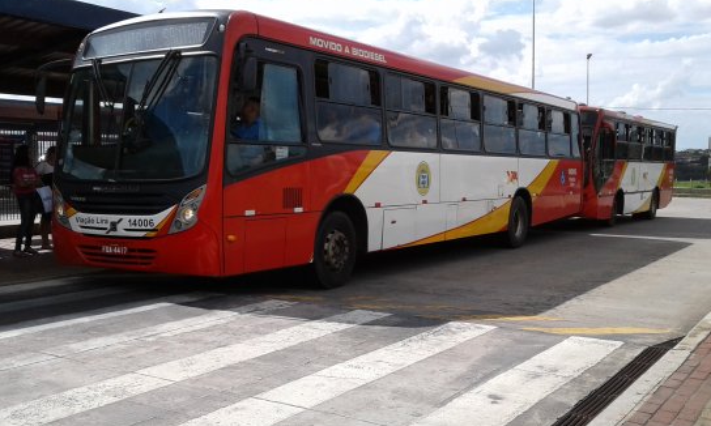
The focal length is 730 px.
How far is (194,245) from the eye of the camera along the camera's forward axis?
784cm

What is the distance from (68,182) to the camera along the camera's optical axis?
8.66 metres

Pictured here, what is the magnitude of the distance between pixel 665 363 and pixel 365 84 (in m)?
5.69

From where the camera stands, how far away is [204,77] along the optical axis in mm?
7958

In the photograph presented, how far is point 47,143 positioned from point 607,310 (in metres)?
12.4

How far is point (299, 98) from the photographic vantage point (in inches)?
354

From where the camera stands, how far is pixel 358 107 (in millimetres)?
10086

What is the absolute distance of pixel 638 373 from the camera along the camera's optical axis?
19.5ft

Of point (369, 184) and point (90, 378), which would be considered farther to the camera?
point (369, 184)

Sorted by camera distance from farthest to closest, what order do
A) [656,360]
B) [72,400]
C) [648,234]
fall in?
[648,234] > [656,360] > [72,400]

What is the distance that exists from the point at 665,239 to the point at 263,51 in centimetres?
1219

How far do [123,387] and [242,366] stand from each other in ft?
3.24

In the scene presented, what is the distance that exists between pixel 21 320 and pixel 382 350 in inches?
149

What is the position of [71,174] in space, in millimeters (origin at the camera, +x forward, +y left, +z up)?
(8669, 3421, 464)

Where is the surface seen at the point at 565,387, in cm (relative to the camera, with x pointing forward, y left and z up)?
(554, -158, -131)

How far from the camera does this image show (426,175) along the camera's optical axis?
1161 centimetres

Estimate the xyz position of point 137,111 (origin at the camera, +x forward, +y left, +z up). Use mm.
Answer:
(8078, 2435, 1133)

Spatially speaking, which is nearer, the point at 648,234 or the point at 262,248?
the point at 262,248

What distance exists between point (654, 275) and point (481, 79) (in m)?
4.67

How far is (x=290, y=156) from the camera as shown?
8.81m

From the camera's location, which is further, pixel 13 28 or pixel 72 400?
pixel 13 28

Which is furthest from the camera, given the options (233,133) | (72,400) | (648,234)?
(648,234)

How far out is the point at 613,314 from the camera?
8.37 meters
